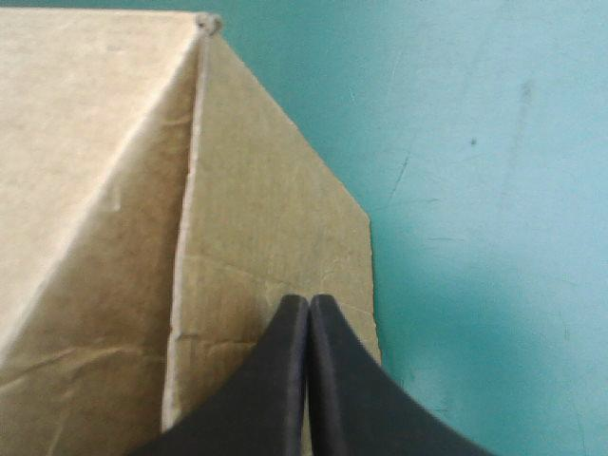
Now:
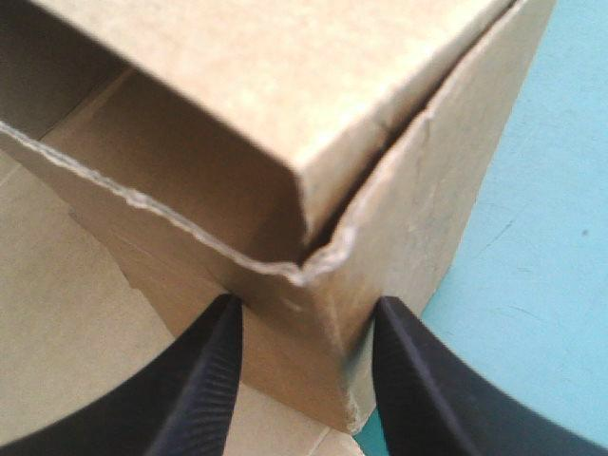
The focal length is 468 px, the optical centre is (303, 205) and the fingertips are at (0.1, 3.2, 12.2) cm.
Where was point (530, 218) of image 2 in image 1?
[421, 148]
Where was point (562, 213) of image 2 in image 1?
[448, 131]
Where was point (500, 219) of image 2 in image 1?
[396, 162]
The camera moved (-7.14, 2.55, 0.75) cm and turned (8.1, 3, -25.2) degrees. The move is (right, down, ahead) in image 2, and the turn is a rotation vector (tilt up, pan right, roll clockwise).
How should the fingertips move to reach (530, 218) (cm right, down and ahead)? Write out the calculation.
Same point in image 1: (421, 148)
Lens distortion: small
Without the rotation = (421, 148) rotated by (-8.1, -3, 25.2) degrees = (395, 262)
Disparity in x = 395 - 530 = -135 px
Pixels from centre = 395 - 303 = 92 px
Depth = (focal length · move right - pixels from centre · move ahead) / disparity = (468 · (-7.14) - 92 · 0.75) / (-135) = (-3341.52 - 69) / (-135) = -3410.52 / (-135) = 25.3 cm
Right of the camera = (x - centre x) · depth / focal length = (530 - 303) · 25.3 / 468 = 12.3 cm
Down from the camera = (y - centre y) · depth / focal length = (218 - 205) · 25.3 / 468 = 0.7 cm
From the fingertips = (right, down, depth) - fingertips = (12.3, 0.7, 25.3) - (0.1, 3.2, 12.2) = (12.2, -2.5, 13.1) cm
Between the fingers? no
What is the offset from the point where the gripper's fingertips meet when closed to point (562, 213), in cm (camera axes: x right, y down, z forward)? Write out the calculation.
Same point in image 1: (448, 131)
Lens distortion: small
Without the rotation = (448, 131) rotated by (-8.1, -3, 25.2) degrees = (425, 258)
Disparity in x = 425 - 562 = -137 px
Pixels from centre = 425 - 303 = 122 px
Depth = (focal length · move right - pixels from centre · move ahead) / disparity = (468 · (-7.14) - 122 · 0.75) / (-137) = (-3341.52 - 91.5) / (-137) = -3433.02 / (-137) = 25.1 cm
Right of the camera = (x - centre x) · depth / focal length = (562 - 303) · 25.1 / 468 = 13.9 cm
Down from the camera = (y - centre y) · depth / focal length = (213 - 205) · 25.1 / 468 = 0.4 cm
From the fingertips = (right, down, depth) - fingertips = (13.9, 0.4, 25.1) - (0.1, 3.2, 12.2) = (13.8, -2.8, 12.9) cm
Between the fingers? no
